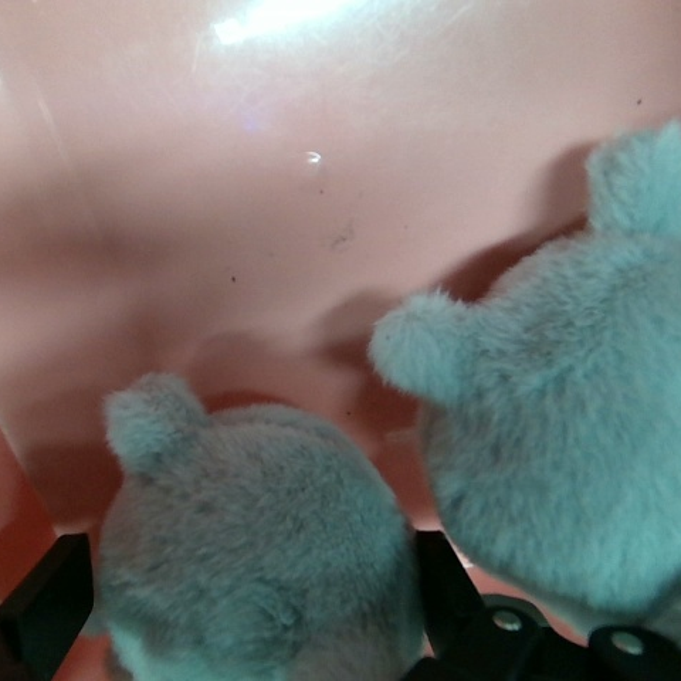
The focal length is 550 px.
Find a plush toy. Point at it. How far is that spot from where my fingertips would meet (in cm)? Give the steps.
Where the fingertips would meet: at (253, 542), depth ≈ 16.4 cm
Plush toy: at (258, 554), depth ≈ 11.8 cm
Forward = object depth - fingertip depth = 11.8 - 16.4 = -4.6 cm
Right of the fingertips ≈ 0.4 cm
Down from the fingertips ≈ -1.4 cm
Total distance = sqrt(forward^2 + right^2 + down^2) = sqrt((-4.6)^2 + 0.4^2 + (-1.4)^2) = 4.8 cm
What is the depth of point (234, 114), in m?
0.133
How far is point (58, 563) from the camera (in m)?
0.131
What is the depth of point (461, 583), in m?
0.119
